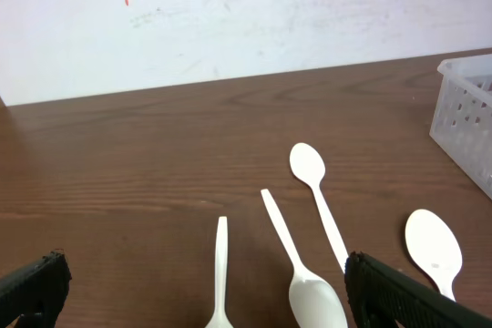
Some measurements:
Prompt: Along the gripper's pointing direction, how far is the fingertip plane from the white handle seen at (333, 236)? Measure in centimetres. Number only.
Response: 14.7

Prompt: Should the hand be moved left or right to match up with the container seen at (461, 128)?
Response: right

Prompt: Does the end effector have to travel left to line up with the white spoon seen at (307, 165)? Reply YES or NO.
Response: NO

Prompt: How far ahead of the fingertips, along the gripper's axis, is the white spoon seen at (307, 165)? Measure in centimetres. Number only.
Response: 24.2

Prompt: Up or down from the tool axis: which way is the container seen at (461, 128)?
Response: down

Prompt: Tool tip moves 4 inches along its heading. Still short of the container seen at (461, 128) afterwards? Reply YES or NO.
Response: YES

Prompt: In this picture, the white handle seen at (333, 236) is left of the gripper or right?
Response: right

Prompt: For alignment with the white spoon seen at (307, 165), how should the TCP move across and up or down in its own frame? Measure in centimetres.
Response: right 12.3 / down 8.2

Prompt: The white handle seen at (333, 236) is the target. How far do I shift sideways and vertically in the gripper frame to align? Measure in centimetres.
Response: right 12.2 / down 10.9

